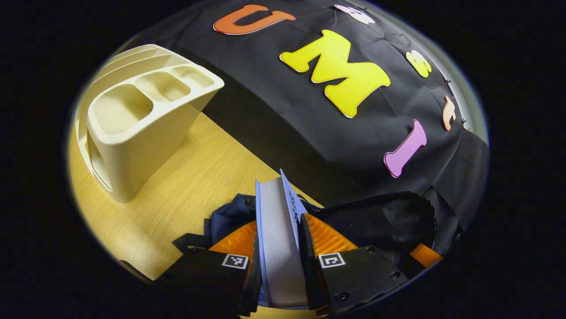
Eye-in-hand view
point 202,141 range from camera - 32.9 cm.
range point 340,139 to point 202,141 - 43.6 cm.
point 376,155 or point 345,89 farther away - Point 376,155.
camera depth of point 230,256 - 6.4 cm.
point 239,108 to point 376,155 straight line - 52.8 cm.
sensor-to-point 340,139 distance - 45.2 cm.
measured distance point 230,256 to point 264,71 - 49.2 cm.
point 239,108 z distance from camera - 41.2 cm.
